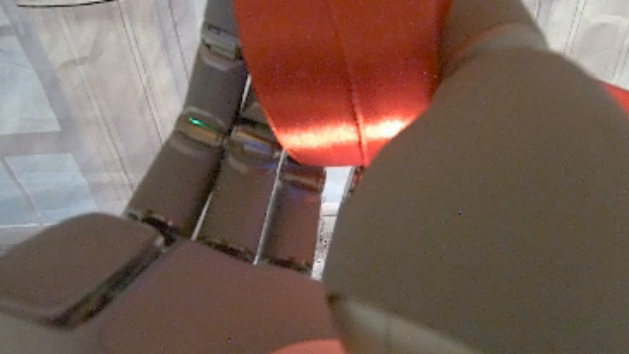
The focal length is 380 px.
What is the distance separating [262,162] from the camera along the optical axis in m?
0.106

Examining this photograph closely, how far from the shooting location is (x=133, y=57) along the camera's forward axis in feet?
1.396

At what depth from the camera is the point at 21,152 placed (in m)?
0.484

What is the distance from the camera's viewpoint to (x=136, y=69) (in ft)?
1.418

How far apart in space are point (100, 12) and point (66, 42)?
0.053m

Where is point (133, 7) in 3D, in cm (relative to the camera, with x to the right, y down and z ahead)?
(-18.7, -16.1, 39.7)

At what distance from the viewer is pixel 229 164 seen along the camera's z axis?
104 millimetres

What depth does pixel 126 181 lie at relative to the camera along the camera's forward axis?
0.516 metres

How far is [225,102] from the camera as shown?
0.341 ft

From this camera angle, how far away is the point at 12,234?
559 mm

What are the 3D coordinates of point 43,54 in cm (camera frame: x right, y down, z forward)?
(-29.4, -12.3, 41.9)

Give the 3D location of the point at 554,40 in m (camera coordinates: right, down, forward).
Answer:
(0.271, -0.143, 0.427)

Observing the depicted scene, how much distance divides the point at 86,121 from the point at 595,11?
594 mm

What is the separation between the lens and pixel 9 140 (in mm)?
474
